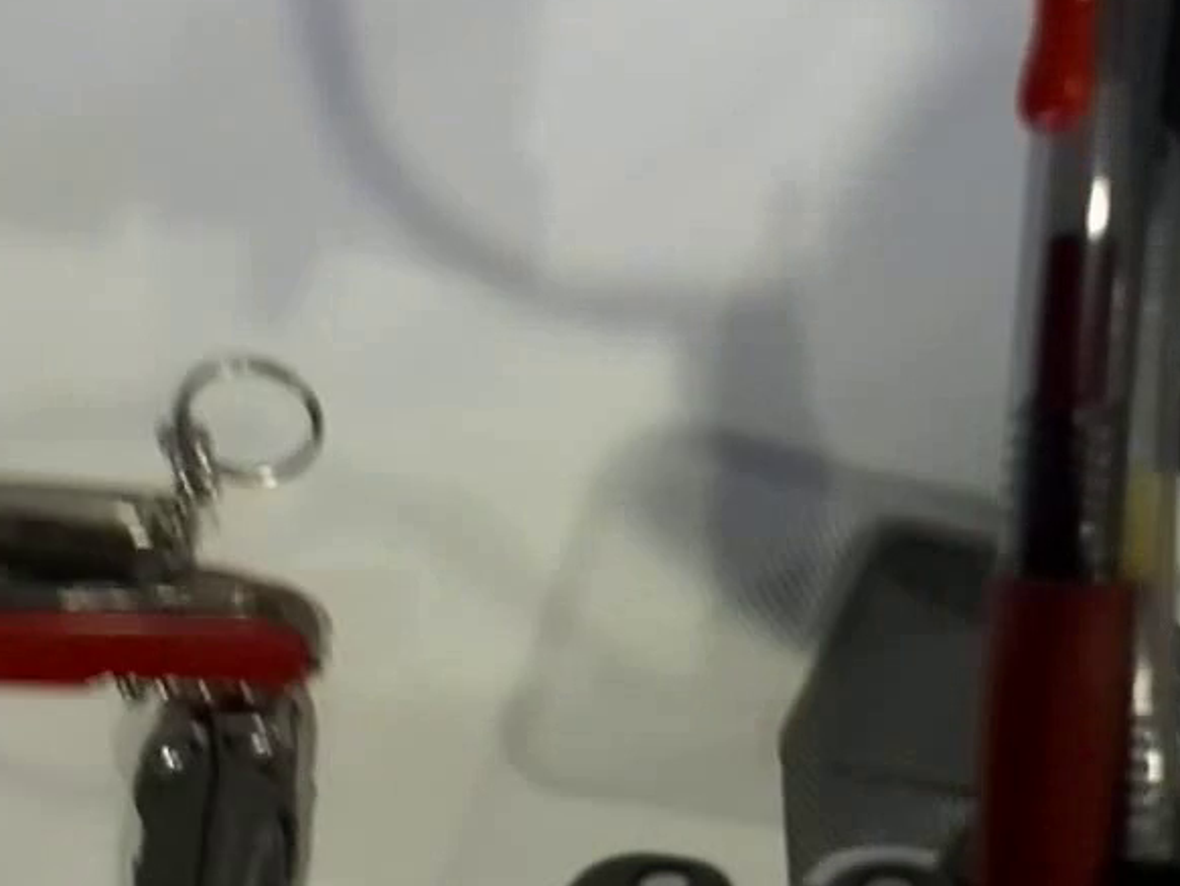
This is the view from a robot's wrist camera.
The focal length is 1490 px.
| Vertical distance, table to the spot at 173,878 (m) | 0.017 |
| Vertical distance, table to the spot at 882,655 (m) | 0.025 |
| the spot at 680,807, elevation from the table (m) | 0.000 |
